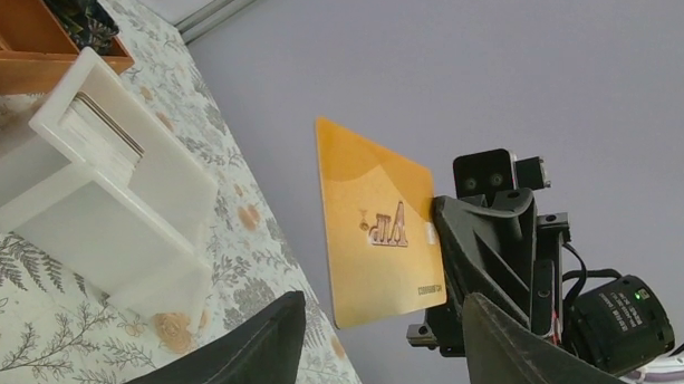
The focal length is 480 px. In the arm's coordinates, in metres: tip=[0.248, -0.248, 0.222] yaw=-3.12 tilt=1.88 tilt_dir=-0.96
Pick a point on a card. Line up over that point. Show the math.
Card: at (379, 237)
Spot straight below the gripper: (384, 301)
Offset right in the picture ≈ -0.019 m
Offset up in the picture ≈ -0.001 m
Picture right, in the arm's axes = (cos(yaw), sin(yaw)) = (cos(-3.12), sin(-3.12)) = (-1.000, -0.022)
Picture up, in the arm's axes = (-sin(yaw), cos(yaw)) = (0.022, -1.000)
Move = offset right × picture right + offset up × picture up = -0.019 × (-1.000, -0.022) + (-0.001) × (0.022, -1.000) = (0.019, 0.001) m
Target = tip + move = (0.248, -0.248) + (0.019, 0.001) = (0.267, -0.247) m
Length of the move = √(0.019² + 0.001²) = 0.019 m
Already lined up (within 0.02 m)? 0.019 < 0.02, so yes
